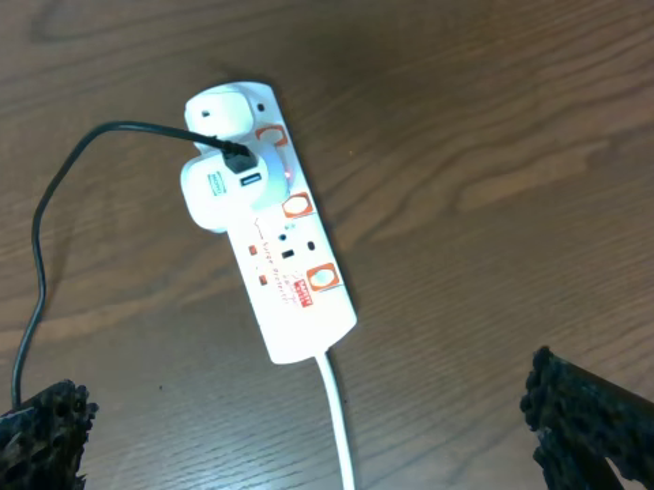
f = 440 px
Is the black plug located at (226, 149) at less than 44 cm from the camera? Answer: yes
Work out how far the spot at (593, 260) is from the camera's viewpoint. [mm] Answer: That's 335 mm.
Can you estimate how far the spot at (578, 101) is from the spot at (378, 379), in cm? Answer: The distance is about 25.8 cm.
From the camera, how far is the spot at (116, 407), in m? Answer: The spot at (116, 407) sits about 0.317 m away.
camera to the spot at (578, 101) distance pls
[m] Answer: Somewhere near 0.350 m.
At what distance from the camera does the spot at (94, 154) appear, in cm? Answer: Maybe 34.0 cm.
